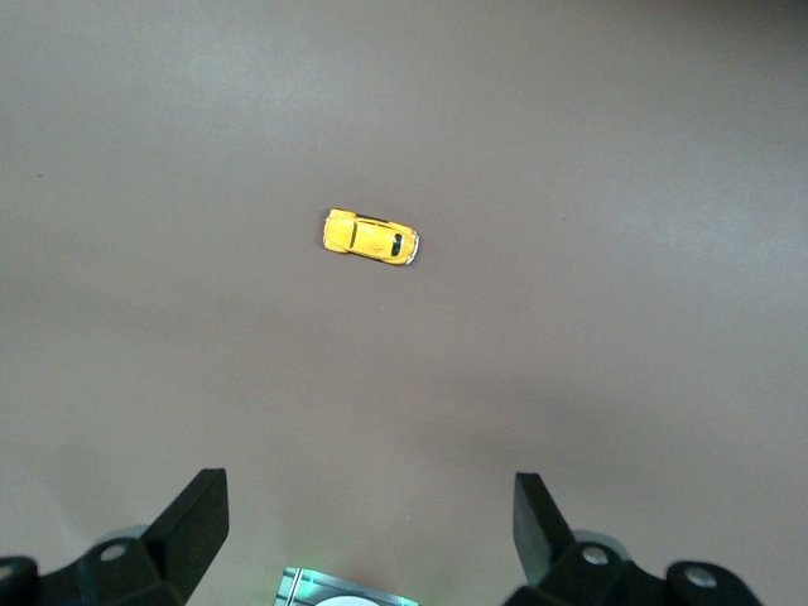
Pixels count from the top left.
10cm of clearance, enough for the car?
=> yep
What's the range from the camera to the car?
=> 54cm
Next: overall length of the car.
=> 11cm
